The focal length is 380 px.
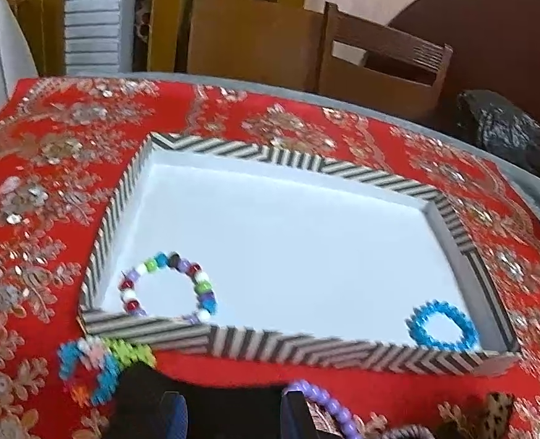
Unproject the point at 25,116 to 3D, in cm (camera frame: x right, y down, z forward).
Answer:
(-34.0, -16.9, 45.5)

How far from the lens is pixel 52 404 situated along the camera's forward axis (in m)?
0.177

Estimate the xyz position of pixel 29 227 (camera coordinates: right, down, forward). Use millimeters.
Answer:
(-208, -3, 287)

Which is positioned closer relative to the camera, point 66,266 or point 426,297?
point 66,266

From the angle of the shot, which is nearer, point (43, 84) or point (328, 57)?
point (43, 84)

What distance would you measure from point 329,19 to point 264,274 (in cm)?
85.7

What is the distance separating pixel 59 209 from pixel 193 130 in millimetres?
212

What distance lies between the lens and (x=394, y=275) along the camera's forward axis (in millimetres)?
332

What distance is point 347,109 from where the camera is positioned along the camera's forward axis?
677 mm

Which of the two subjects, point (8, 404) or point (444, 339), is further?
point (444, 339)

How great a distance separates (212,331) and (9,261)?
0.610ft

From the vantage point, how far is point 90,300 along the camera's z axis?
0.213 metres

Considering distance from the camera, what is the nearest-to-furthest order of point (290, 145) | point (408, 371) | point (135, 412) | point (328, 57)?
point (135, 412), point (408, 371), point (290, 145), point (328, 57)

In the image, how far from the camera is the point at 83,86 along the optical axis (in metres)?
0.533

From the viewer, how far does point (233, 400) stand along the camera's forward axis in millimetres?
183

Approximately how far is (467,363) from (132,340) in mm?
239

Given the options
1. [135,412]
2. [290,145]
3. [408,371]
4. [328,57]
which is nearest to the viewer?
[135,412]

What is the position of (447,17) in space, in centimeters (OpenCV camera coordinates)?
(57.5, -69.2, 102.2)

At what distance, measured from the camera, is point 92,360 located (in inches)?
7.67

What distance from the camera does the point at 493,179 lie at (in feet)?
2.054

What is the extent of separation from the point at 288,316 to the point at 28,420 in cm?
19.1

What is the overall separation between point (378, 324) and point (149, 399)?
184 mm

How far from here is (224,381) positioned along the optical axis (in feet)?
0.718
